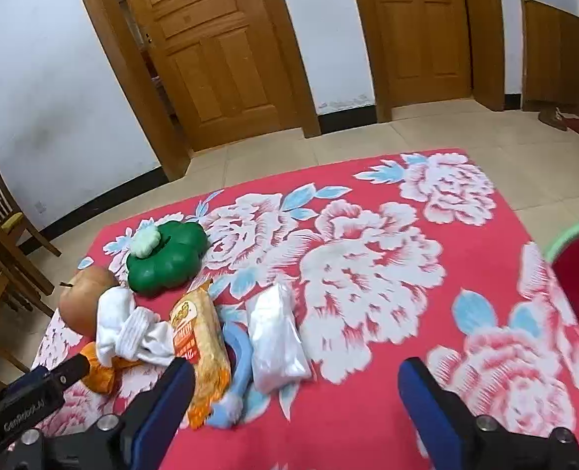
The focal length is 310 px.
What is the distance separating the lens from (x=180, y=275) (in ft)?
0.894

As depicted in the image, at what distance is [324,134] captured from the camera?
1.761 m

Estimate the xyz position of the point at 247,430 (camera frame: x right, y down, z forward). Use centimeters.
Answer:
(-2.7, 12.2, 16.2)

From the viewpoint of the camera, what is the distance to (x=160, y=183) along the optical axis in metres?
1.868

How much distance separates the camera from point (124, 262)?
34.4cm

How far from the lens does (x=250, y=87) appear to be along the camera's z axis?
5.788 feet

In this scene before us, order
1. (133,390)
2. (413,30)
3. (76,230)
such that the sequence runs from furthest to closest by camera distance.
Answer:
(76,230)
(413,30)
(133,390)

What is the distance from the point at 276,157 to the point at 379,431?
1640 mm

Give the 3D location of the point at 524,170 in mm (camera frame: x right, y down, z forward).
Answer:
(1119, -360, 1135)

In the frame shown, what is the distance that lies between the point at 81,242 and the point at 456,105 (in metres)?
2.715

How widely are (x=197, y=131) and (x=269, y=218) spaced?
1.931 m

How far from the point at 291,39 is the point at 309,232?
1.520m

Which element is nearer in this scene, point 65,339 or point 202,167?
point 65,339

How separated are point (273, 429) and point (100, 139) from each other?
1993mm

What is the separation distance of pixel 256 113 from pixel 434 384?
2.014 metres

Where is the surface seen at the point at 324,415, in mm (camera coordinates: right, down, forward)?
(21, 107, 159)

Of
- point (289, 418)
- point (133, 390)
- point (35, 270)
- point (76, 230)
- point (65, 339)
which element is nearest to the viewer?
point (289, 418)

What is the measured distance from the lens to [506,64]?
4.678ft

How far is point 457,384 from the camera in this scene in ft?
0.487

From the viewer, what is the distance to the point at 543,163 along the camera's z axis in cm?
114.9

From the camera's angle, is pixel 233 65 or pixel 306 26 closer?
pixel 306 26

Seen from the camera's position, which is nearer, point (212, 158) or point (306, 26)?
point (306, 26)

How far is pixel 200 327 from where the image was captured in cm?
19.5
